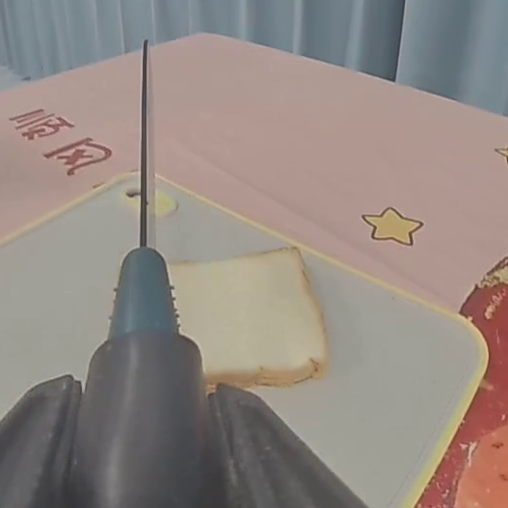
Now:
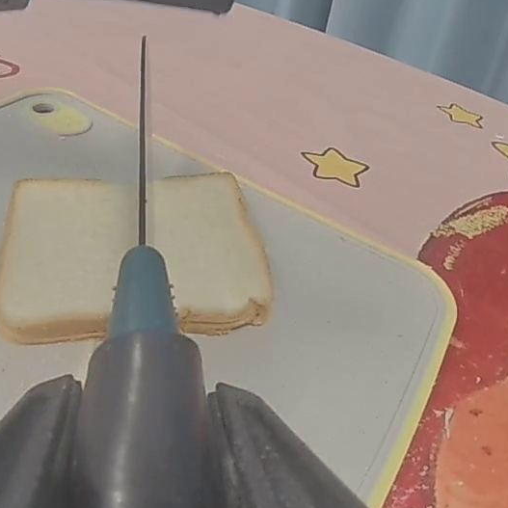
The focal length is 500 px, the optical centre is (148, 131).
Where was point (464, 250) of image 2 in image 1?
[505, 298]
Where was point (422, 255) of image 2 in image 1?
[464, 308]
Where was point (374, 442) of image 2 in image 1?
[403, 471]
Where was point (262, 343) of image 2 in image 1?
[316, 393]
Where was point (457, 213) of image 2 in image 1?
[503, 262]
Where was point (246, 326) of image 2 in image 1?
[305, 380]
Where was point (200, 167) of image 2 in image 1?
[270, 240]
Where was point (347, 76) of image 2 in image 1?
[408, 128]
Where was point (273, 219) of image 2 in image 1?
[333, 283]
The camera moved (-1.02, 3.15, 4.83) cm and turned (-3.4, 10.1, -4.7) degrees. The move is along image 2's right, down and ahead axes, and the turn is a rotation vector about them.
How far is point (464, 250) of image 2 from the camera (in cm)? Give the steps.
Same point in image 1: (505, 298)
Lens distortion: too large to triangulate
Depth ≈ 21.0 cm
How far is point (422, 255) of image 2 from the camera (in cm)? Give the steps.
Same point in image 1: (464, 308)
Lens distortion: too large to triangulate
Depth ≈ 20.5 cm
